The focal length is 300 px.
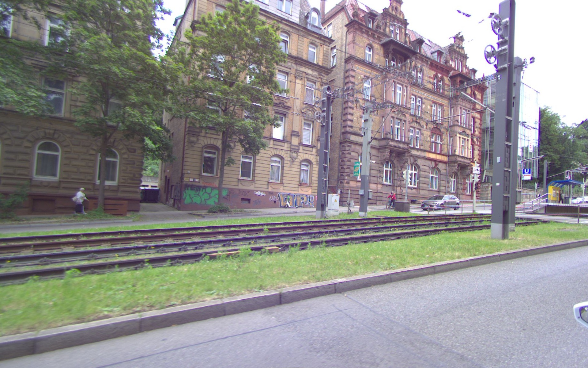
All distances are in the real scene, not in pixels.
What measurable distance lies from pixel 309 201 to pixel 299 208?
3.79 meters

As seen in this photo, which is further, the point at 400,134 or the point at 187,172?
the point at 400,134

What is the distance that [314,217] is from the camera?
15.3 m

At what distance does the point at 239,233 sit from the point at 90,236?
14.1ft

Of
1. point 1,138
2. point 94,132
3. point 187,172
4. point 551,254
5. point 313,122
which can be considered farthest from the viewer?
point 313,122

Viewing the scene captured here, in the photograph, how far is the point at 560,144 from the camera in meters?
54.2

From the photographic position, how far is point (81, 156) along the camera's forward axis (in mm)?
18460

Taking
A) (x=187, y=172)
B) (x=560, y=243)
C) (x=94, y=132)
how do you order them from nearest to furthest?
(x=560, y=243) < (x=94, y=132) < (x=187, y=172)

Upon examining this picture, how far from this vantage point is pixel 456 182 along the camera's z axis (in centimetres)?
4052

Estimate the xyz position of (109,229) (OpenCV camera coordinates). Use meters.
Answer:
(-6.35, 1.40, 10.22)

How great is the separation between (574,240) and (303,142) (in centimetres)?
2073

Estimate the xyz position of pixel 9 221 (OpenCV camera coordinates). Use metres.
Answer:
(-12.40, 1.48, 13.07)

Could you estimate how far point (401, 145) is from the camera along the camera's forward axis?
3289 cm

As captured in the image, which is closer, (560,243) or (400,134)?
(560,243)

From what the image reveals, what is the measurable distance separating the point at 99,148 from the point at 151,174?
25895 mm

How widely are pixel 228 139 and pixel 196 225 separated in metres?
12.8

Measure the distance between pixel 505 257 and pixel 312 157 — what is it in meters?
21.7

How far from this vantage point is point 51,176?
17.9 m

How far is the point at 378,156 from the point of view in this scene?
32138mm

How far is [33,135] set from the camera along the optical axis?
17.2m

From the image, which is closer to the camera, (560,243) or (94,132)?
(560,243)

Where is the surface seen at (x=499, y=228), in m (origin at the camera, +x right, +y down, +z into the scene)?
(5.98, 1.20, 8.87)

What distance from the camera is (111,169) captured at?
64.1 ft
